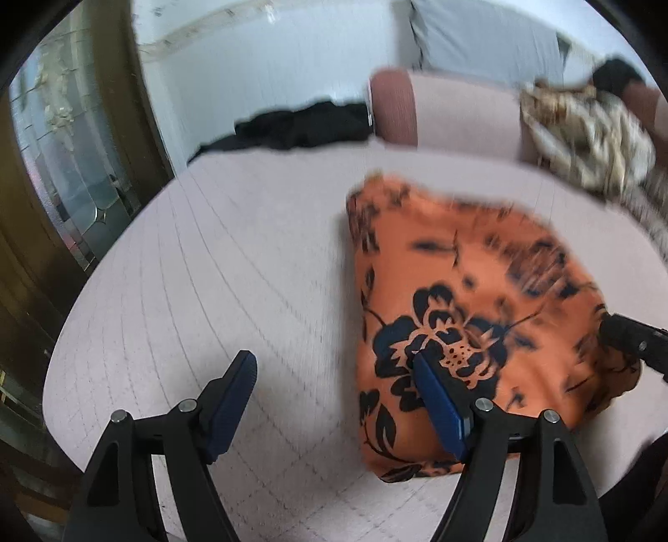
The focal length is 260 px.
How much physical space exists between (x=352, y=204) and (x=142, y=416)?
0.290 metres

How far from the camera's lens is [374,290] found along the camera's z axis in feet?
0.539

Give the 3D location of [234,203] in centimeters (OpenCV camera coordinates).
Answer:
(-16.2, -13.6, 38.2)

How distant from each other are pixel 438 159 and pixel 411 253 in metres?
0.432

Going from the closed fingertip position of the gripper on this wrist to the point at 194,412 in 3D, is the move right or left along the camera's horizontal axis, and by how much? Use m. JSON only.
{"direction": "left", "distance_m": 0.044}

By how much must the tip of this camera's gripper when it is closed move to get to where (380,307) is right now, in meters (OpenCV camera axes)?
(0.029, -0.022, 0.020)

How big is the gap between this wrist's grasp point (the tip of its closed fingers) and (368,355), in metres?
0.020

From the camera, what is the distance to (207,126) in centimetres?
78.7

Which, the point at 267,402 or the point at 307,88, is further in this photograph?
the point at 307,88

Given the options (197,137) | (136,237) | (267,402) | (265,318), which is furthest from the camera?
(197,137)

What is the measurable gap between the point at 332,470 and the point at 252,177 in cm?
47.4

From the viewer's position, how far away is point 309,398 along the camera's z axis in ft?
0.563

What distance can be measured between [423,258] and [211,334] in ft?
0.634

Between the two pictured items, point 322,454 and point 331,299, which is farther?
point 331,299

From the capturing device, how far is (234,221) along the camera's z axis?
0.344m

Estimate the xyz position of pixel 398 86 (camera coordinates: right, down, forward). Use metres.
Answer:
(0.164, -0.505, 0.485)

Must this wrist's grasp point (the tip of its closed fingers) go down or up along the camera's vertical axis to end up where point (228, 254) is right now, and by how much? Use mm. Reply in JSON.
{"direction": "up", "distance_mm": 74}

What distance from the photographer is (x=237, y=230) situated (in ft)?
1.067

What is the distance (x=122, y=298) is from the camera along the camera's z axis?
264mm

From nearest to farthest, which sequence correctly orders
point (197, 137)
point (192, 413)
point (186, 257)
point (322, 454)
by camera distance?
point (192, 413) → point (322, 454) → point (186, 257) → point (197, 137)

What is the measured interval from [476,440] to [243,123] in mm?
717

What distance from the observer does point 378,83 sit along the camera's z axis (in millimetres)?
524

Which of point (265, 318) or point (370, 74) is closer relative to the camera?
point (265, 318)

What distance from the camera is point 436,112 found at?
0.480 m

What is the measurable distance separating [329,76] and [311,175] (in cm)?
55.4

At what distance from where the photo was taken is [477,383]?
11.0cm

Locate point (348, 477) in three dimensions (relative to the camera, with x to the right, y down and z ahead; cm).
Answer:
(1.0, 12.2, 13.0)
